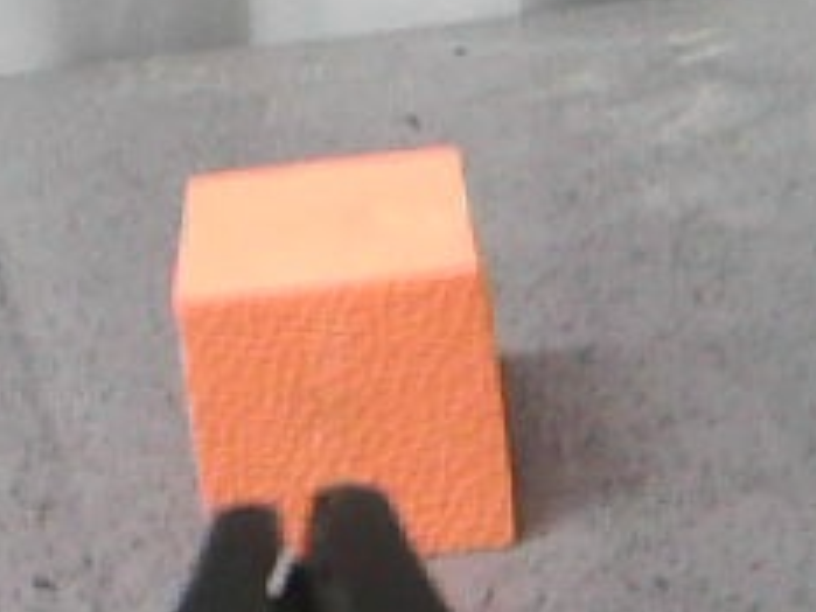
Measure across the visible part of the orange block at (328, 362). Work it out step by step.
Physical span ≈ 5.7 cm
Edges: (186, 379), (492, 344)
Span in the image = √((492 - 186)² + (379 - 344)²) = 308 px
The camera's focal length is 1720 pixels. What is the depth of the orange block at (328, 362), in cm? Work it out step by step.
Depth = focal length · physical span / span in the image = 1720 · 5.7 / 308 = 31.8 cm
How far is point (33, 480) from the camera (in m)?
0.381
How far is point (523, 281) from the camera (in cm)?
44.7
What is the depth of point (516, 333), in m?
0.420
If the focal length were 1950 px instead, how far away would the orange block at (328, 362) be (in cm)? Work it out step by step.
Depth = focal length · physical span / span in the image = 1950 · 5.7 / 308 = 36.1 cm
